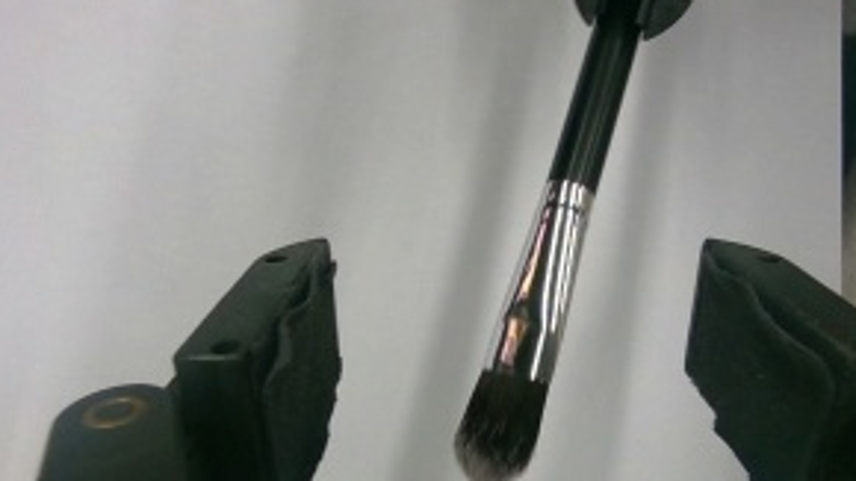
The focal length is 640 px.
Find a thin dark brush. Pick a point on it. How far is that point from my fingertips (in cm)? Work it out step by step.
Where the fingertips would meet: at (500, 288), depth ≈ 10.8 cm
Thin dark brush: at (497, 441), depth ≈ 11.9 cm
Forward = object depth - fingertip depth = 11.9 - 10.8 = 1.1 cm
Right of the fingertips ≈ 0.0 cm
Down from the fingertips ≈ 2.8 cm
Straight-line distance = sqrt(forward^2 + right^2 + down^2) = sqrt(1.1^2 + 0.0^2 + 2.8^2) = 3.0 cm
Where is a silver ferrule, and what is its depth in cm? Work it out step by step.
Location: (526, 340)
Edge pixels: (515, 272), (572, 286)
Size in pixels = sqrt((572 - 515)^2 + (286 - 272)^2) = 59 px
Actual size ≈ 1.2 cm
Distance from the camera = focal length * actual size / size in pixels = 640 * 1.2 / 59 = 13.0 cm
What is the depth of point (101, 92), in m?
0.216
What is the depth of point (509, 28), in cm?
22.8
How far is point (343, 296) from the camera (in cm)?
20.5
